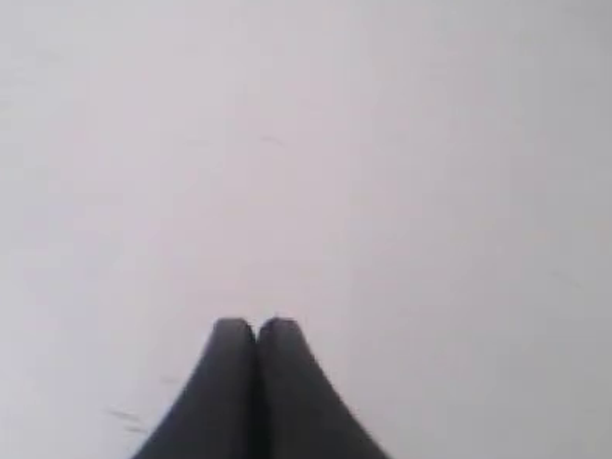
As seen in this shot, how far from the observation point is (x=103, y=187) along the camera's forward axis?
23.1 cm

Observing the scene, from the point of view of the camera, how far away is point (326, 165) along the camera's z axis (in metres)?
0.24

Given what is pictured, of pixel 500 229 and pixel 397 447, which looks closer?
pixel 397 447

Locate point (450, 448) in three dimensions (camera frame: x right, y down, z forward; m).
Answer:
(0.040, 0.060, 0.223)

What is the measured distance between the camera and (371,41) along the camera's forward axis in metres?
0.26

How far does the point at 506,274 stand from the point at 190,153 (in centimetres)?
10.4

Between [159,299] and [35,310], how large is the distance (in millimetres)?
35

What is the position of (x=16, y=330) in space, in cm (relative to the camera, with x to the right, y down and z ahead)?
(-8.2, 2.9, 21.4)

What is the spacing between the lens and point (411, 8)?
268mm

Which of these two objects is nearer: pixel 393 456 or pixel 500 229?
pixel 393 456

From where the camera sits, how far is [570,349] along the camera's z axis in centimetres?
23.8

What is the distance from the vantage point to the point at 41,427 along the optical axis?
20.7 centimetres

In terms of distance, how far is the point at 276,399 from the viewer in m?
0.09

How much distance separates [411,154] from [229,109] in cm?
6.1

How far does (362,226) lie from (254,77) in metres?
0.06

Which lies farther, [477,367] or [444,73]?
[444,73]

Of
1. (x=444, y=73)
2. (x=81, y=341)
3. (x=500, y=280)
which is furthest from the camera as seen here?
(x=444, y=73)

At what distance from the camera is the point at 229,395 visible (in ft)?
0.30

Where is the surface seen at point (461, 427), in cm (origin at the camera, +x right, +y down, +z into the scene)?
(4.3, 5.5, 22.5)

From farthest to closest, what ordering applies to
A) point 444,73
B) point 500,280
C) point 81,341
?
point 444,73, point 500,280, point 81,341

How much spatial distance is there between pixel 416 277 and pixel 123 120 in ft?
0.34

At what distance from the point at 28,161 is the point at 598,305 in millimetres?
179

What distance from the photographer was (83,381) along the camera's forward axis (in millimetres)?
213
